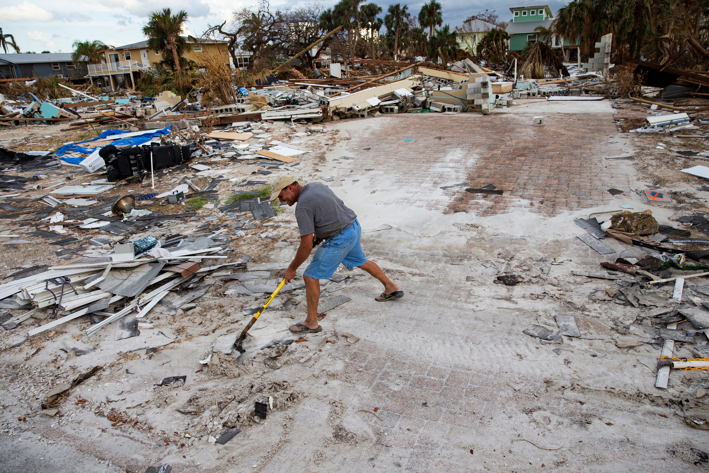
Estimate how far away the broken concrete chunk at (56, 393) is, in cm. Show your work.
Opposite edges: (45, 401), (70, 382)
True size ≈ 25.4 cm
Size in pixels = √((70 - 45)² + (401 - 382)²) = 31 px
Focal length ≈ 400 px
Depth = focal length × true size / size in pixels = 400 × 25.4 / 31 = 327.7 cm
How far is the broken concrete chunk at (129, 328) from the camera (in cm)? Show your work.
Opposite edges: (127, 314), (127, 338)
True size ≈ 23.6 cm
Size in pixels = 338 - 314 = 24 px
Depth = focal length × true size / size in pixels = 400 × 23.6 / 24 = 393.3 cm
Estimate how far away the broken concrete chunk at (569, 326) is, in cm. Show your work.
Opposite edges: (555, 316), (580, 336)
True size ≈ 29.9 cm
Size in pixels = √((580 - 555)² + (336 - 316)²) = 32 px
Depth = focal length × true size / size in pixels = 400 × 29.9 / 32 = 373.8 cm
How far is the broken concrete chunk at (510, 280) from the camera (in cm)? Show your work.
Opposite edges: (493, 281), (524, 279)
True size ≈ 36.0 cm
Size in pixels = √((524 - 493)² + (281 - 279)²) = 31 px
Depth = focal length × true size / size in pixels = 400 × 36.0 / 31 = 464.5 cm
